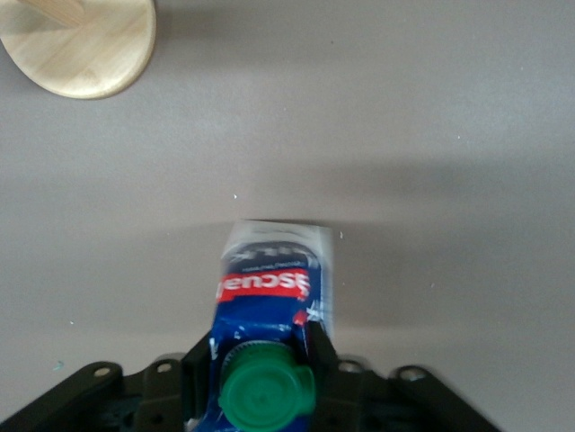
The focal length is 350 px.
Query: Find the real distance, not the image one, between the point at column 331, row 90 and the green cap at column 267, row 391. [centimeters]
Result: approx. 24.3 centimetres
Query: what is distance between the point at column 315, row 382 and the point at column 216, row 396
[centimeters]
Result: approx. 3.9 centimetres
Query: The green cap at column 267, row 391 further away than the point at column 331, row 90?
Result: no
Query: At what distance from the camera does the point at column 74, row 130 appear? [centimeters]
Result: approx. 30.0 centimetres
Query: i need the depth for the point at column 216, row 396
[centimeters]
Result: approx. 12.9 centimetres
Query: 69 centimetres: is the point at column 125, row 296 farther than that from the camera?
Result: no
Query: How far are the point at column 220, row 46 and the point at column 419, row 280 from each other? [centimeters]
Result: approx. 27.0 centimetres
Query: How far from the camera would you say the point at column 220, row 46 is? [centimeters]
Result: approx. 28.5 centimetres
